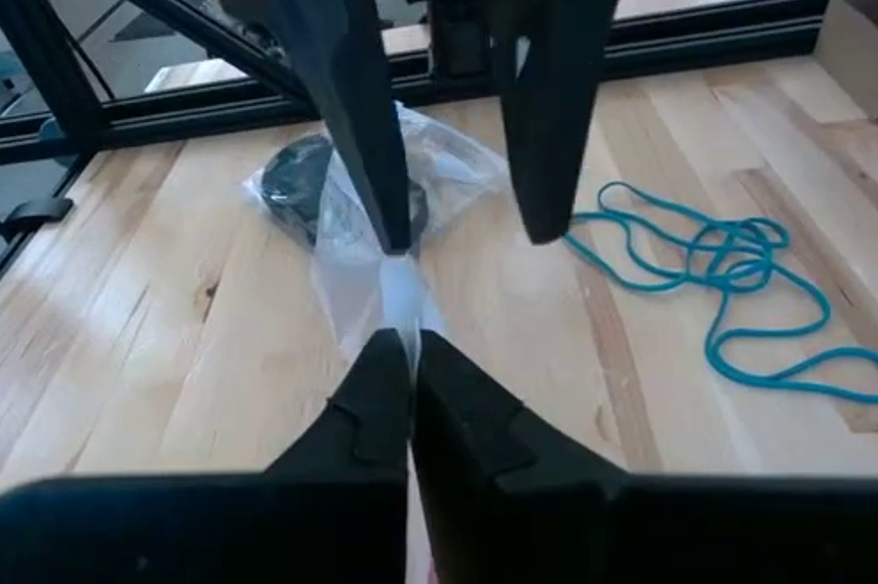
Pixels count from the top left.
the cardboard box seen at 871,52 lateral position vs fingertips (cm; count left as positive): -31.4
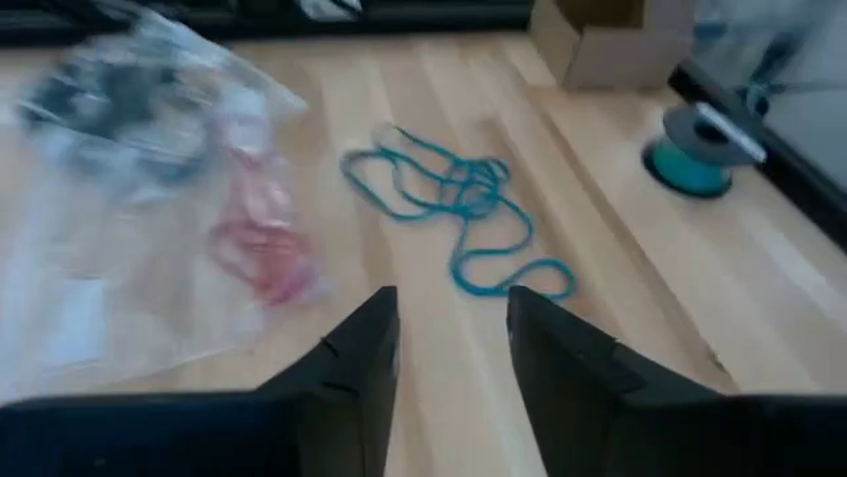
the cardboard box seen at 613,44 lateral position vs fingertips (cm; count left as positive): -14.8
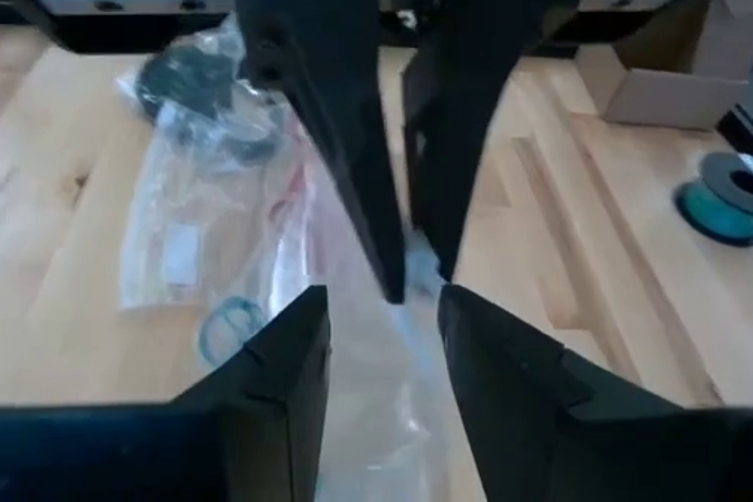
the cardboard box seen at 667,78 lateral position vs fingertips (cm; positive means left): -25.6
